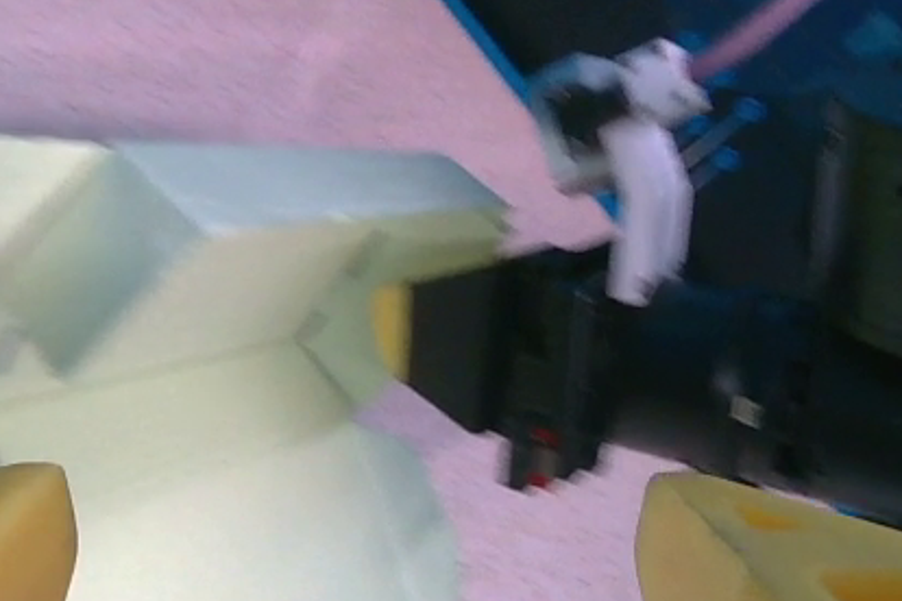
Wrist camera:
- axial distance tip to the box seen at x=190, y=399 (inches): 5.9
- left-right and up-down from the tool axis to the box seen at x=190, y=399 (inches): left 2.1 and down 4.4
